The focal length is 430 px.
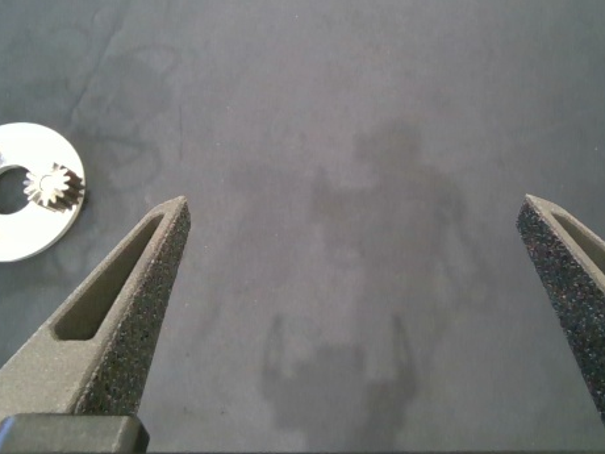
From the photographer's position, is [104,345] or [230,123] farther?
[230,123]

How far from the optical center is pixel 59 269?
1.319 ft

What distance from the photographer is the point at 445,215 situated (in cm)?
39.4

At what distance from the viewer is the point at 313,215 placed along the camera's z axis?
401mm

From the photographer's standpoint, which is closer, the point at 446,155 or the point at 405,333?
the point at 405,333

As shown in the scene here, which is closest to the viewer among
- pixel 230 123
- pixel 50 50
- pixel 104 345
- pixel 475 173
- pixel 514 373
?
pixel 104 345

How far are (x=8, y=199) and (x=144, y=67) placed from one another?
7.31 inches

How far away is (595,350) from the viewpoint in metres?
0.09

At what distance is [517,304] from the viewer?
37.1 centimetres

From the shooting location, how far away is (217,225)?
1.323ft

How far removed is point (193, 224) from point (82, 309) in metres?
0.33

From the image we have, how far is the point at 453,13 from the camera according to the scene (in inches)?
17.48

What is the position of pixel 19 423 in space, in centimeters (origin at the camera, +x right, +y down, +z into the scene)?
(-4.2, 2.9, 6.4)

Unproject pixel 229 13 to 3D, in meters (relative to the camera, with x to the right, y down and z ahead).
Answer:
(-0.078, -0.228, 0.458)

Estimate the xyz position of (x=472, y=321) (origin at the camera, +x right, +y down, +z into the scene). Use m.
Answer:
(0.150, 0.083, 0.370)

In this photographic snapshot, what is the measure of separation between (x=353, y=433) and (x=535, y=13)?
454mm

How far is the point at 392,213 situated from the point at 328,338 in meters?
0.13

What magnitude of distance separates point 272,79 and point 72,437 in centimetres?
41.6

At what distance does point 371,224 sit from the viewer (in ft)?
1.30

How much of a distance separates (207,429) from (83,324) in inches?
12.58

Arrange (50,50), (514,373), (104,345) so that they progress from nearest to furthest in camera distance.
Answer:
(104,345)
(514,373)
(50,50)

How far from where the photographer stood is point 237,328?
1.249ft

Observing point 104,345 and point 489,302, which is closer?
point 104,345
